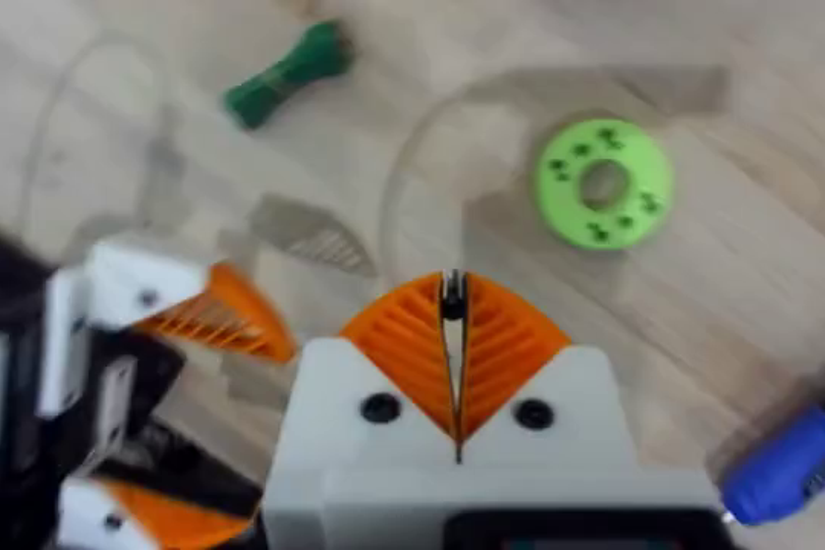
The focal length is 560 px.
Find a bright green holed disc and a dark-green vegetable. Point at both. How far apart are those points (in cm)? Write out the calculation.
Bright green holed disc: pixel (605, 181), depth ≈ 39.6 cm
Dark-green vegetable: pixel (286, 75), depth ≈ 37.8 cm
Difference in the image plane ≈ 23.1 cm
Depth difference = 39.6 - 37.8 = 1.8 cm
Distance = √(difference in the image plane² + depth difference²) = √(23.1² + 1.8²) = 23.2 cm
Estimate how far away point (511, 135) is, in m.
0.40
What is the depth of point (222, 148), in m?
0.42
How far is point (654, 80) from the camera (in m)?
0.38
